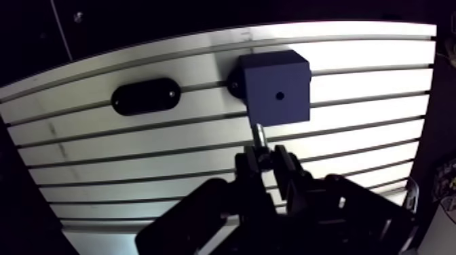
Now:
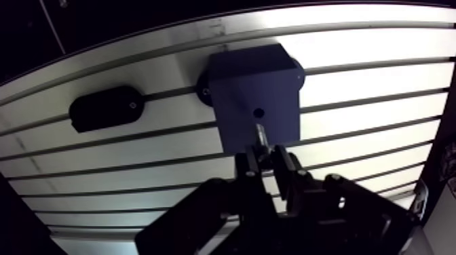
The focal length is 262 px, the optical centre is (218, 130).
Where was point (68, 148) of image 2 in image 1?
[101, 134]
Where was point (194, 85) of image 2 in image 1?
[225, 80]
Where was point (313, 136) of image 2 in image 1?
[317, 129]
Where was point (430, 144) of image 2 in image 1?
[417, 142]
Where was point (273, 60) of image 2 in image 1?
[290, 59]
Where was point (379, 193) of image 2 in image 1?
[372, 189]
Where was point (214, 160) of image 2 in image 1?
[234, 148]
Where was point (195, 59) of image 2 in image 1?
[227, 59]
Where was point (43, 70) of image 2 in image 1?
[91, 60]
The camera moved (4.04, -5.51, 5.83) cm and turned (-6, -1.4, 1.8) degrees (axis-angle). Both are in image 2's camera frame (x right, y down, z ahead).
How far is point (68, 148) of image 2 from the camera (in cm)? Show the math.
In image 1: (101, 134)
Lens distortion: too large to triangulate
Depth by eye ≈ 34.2 cm
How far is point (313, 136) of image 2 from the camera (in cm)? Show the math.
In image 1: (317, 129)
Lens distortion: too large to triangulate
Depth by eye ≈ 32.5 cm
